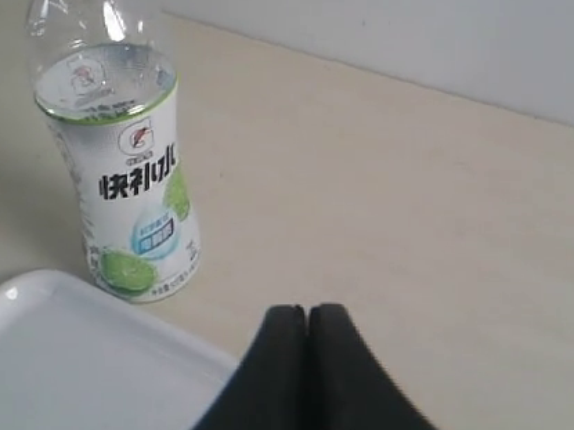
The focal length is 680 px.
Report the depth value at point (245, 405). Reply in plain English. From the lens, point (245, 405) is about 8.5 cm away.
How far back from the lens is point (43, 44)? Reply in plain English. The camera is separated from point (43, 44) by 27.5 cm.
Say the depth of point (548, 226). Reply in plain English. Point (548, 226) lies at roughly 47.5 cm from the camera.
